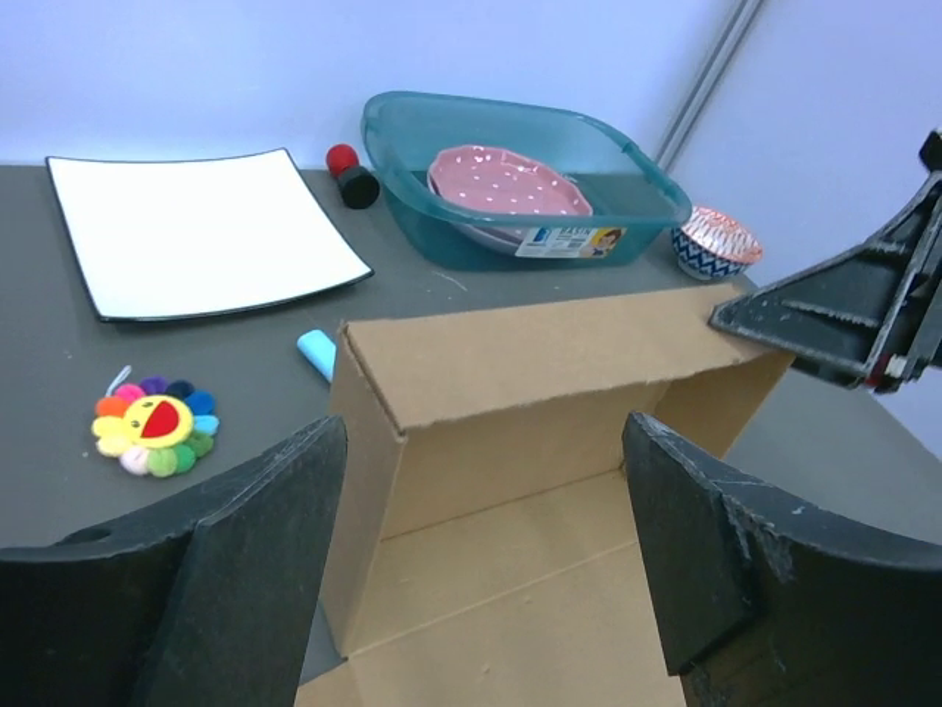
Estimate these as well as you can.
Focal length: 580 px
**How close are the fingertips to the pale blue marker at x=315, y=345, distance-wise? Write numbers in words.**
three hundred twenty-one millimetres

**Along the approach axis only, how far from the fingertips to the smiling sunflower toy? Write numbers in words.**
one hundred twelve millimetres

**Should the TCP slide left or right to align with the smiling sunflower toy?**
left

